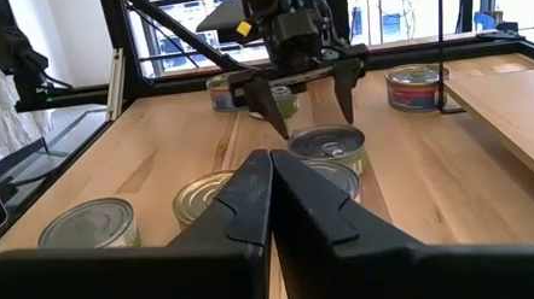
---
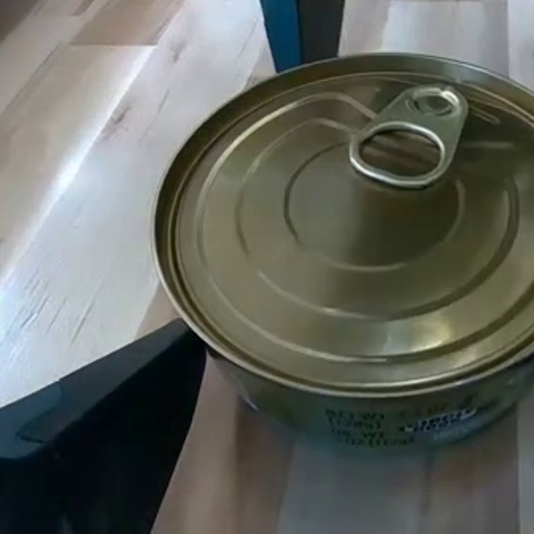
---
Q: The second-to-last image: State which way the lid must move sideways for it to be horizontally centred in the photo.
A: Right
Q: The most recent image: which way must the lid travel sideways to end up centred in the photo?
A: Left
